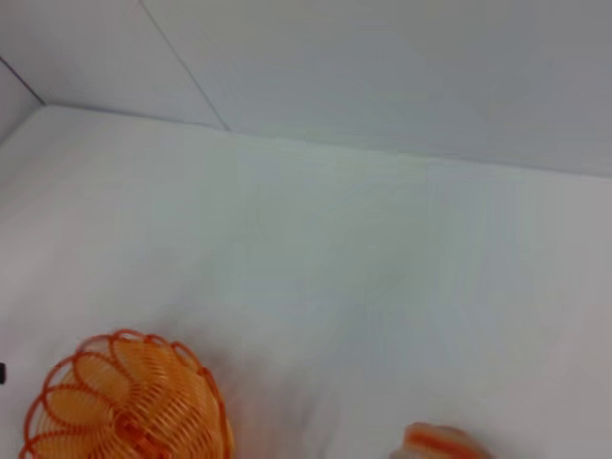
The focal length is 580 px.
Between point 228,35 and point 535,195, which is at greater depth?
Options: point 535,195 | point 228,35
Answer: point 228,35
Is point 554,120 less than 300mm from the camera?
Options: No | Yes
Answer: No
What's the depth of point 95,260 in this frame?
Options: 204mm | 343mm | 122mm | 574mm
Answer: 574mm
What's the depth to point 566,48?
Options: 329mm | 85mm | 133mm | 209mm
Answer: 329mm
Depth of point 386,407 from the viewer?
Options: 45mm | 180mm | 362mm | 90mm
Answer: 362mm
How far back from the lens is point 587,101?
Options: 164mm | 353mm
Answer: 353mm
